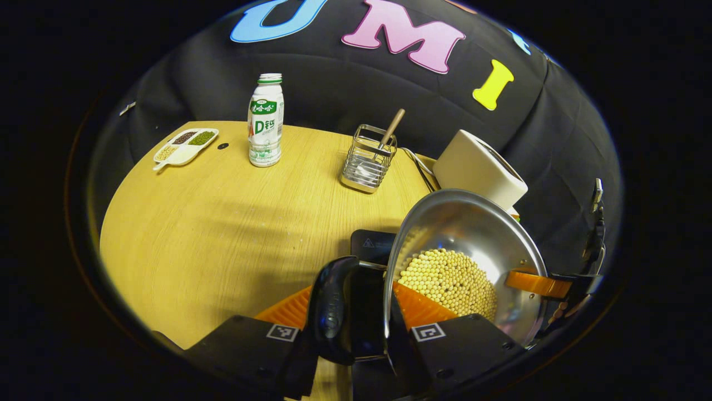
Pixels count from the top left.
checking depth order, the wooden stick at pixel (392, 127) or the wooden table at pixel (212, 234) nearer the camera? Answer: The wooden table
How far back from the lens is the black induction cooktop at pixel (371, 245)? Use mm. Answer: About 191 millimeters
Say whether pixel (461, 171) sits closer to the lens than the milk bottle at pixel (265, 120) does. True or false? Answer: False
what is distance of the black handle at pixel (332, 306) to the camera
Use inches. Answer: About 3.0 inches
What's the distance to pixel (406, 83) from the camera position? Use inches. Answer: About 17.4 inches
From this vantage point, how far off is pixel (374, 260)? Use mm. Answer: About 175 millimeters
